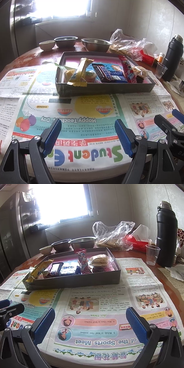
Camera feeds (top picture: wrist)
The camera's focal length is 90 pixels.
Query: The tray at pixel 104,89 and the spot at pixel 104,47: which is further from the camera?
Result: The spot at pixel 104,47 is the farther one.
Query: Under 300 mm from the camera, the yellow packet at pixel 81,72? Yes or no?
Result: Yes
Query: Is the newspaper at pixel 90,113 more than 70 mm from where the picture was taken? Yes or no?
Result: Yes
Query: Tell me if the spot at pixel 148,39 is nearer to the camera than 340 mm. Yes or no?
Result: No
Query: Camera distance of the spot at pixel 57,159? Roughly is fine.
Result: Looks like 101 mm.
